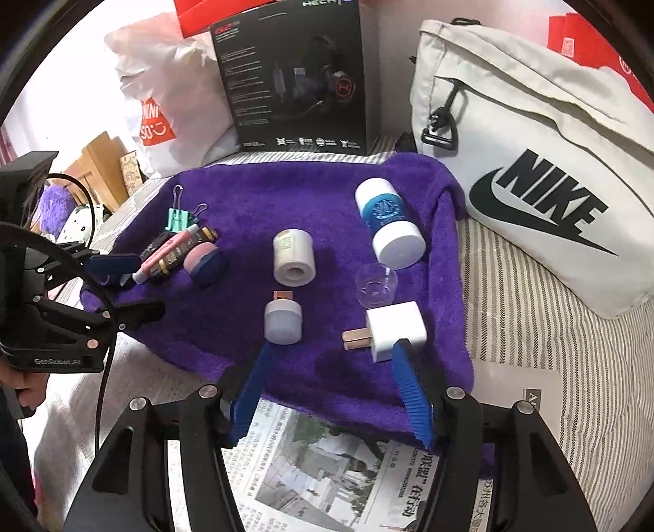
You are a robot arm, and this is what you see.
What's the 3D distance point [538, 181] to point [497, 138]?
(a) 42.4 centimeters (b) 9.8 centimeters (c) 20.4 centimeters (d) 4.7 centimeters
d
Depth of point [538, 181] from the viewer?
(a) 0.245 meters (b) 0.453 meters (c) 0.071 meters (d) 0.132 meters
d
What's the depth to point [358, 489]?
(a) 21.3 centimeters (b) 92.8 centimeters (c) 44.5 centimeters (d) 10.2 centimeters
d
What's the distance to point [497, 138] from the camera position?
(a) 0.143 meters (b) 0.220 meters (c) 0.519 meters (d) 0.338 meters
a
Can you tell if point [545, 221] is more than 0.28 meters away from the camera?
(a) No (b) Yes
a
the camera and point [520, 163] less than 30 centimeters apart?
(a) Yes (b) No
a
